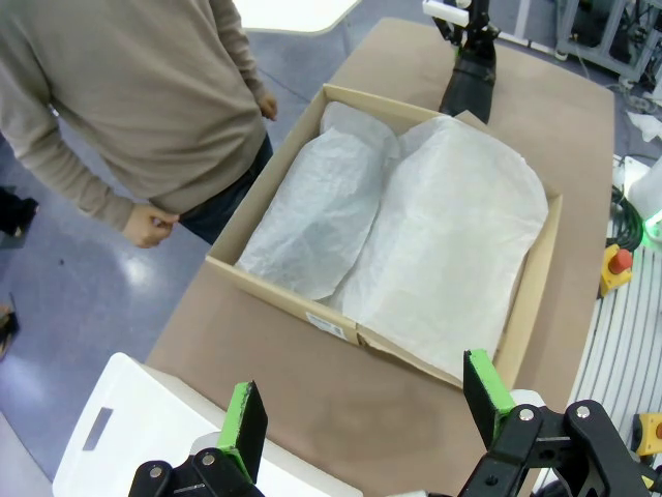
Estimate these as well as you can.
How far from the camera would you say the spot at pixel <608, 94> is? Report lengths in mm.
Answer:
620 mm
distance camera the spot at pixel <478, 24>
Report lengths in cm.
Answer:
49 cm
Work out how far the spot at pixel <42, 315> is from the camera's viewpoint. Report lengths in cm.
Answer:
161 cm
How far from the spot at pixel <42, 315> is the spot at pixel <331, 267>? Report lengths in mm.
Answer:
1995 mm
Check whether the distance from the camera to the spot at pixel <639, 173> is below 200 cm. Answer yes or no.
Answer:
Yes
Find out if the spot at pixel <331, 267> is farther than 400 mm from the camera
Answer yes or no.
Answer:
Yes
